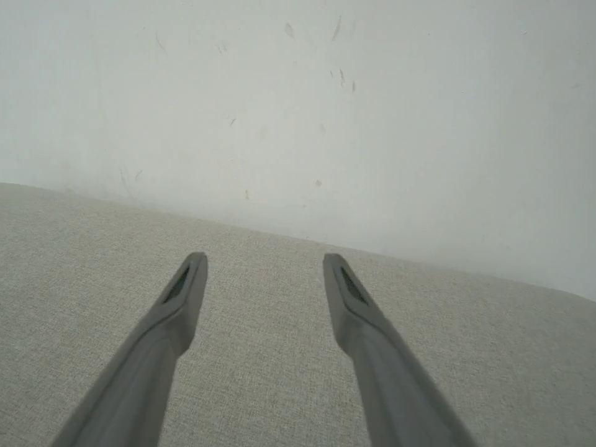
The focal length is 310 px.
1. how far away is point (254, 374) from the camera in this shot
About 23.8 centimeters
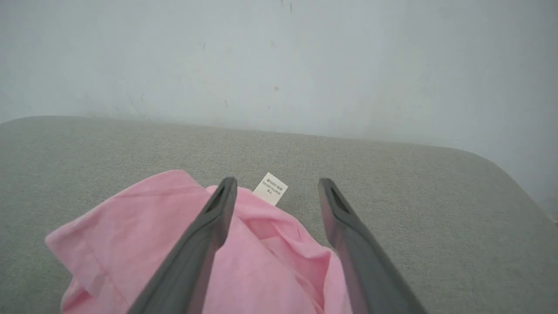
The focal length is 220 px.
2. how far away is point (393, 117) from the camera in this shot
About 48.9 centimeters
